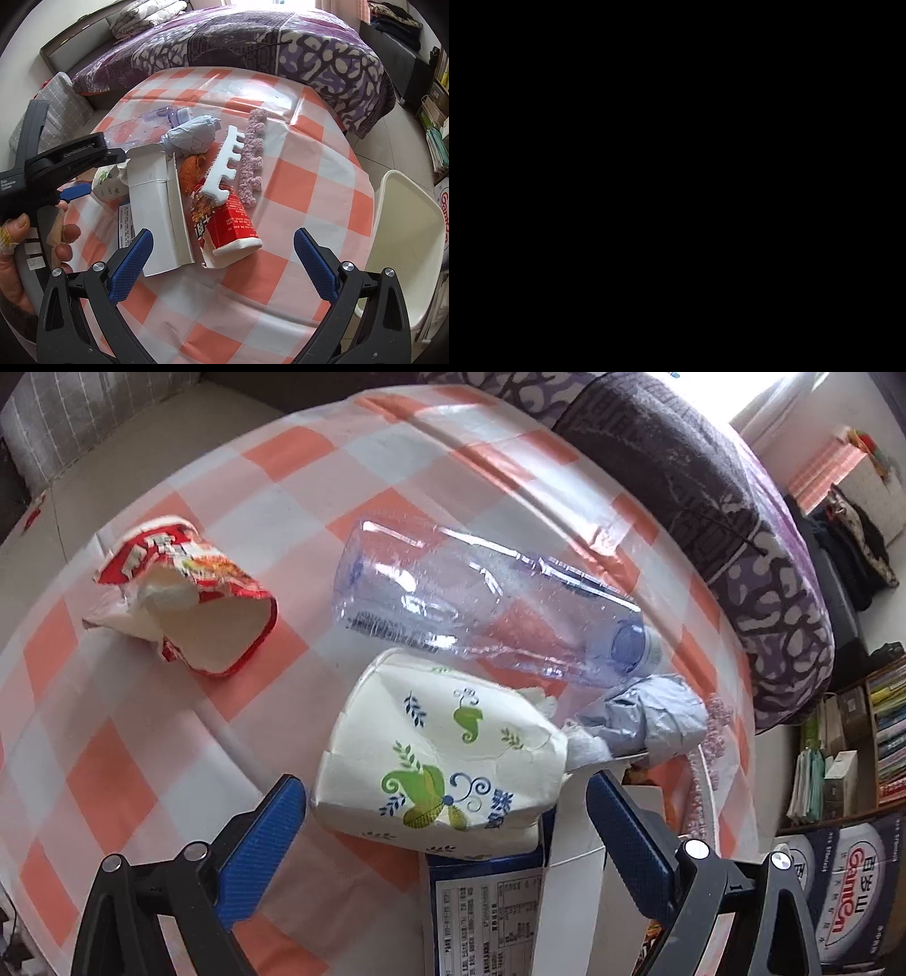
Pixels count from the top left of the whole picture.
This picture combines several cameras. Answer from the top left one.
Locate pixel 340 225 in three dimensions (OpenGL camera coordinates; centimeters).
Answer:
(13.8, -5.0, -16.7)

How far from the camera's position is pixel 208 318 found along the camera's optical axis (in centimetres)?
14.8

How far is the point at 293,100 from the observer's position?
277 mm

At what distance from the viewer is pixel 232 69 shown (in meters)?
0.359

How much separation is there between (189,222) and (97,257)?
177 millimetres

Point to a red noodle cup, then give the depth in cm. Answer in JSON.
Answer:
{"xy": [230, 223], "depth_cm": 15.2}

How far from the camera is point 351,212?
0.170 meters

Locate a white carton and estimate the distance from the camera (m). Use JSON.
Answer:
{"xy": [157, 207], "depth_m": 0.190}

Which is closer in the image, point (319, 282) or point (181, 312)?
point (319, 282)

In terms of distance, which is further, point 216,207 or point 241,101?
point 241,101

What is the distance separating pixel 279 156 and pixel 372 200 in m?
0.150

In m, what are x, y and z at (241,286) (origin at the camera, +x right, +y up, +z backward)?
(0.019, -0.112, -0.161)

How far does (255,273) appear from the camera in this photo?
6.54 inches

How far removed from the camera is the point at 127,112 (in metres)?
0.350

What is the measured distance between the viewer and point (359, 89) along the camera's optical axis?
0.252m

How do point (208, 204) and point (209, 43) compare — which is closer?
point (208, 204)

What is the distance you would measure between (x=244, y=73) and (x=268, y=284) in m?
0.407

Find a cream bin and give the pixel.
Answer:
(404, 251)

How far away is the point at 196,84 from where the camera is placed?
0.338 m

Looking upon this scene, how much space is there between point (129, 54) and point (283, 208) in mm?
780

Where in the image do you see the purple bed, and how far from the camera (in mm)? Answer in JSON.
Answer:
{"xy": [252, 41], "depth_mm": 319}
